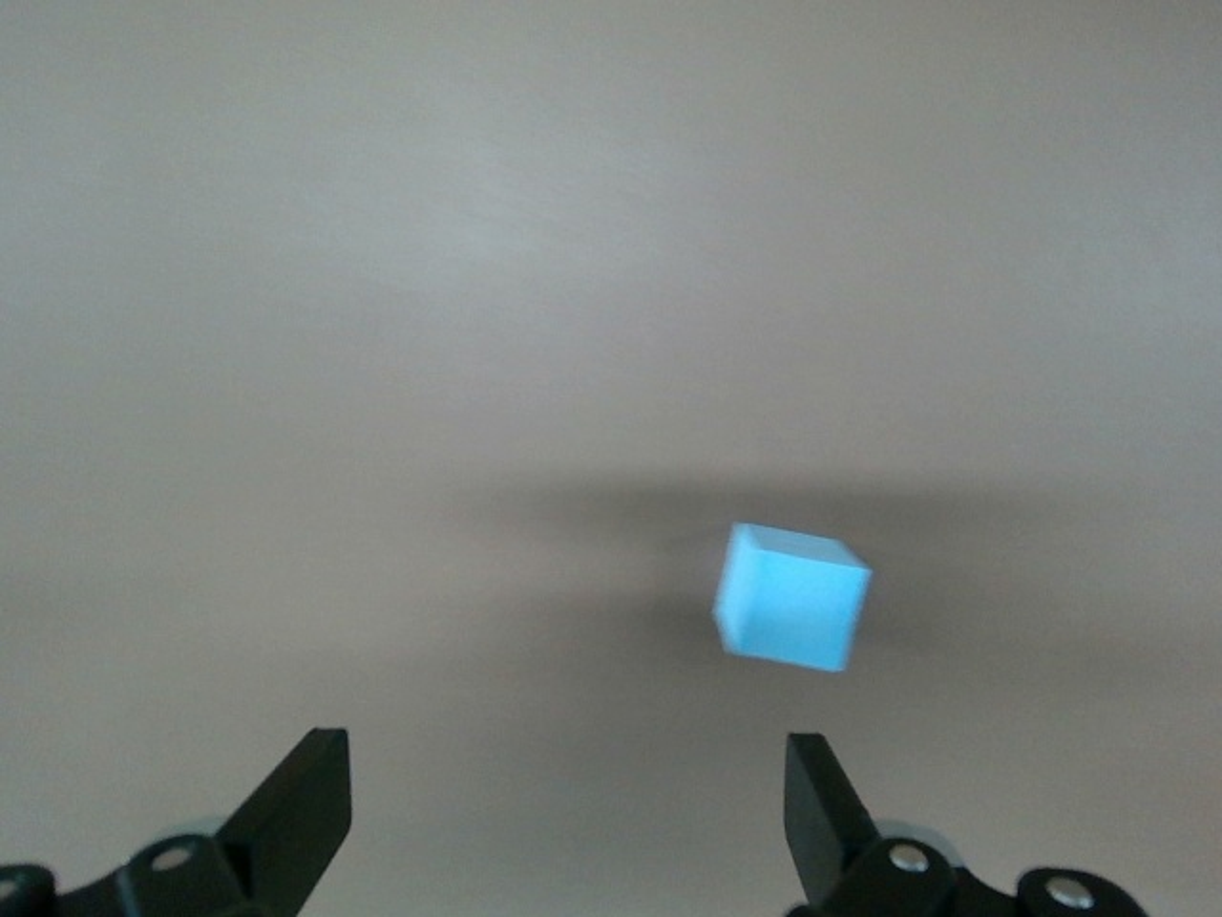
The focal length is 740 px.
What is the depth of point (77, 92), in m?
0.397
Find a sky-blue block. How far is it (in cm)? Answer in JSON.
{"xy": [791, 593], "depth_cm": 39.2}
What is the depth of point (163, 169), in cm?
40.6
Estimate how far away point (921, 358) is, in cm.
43.1
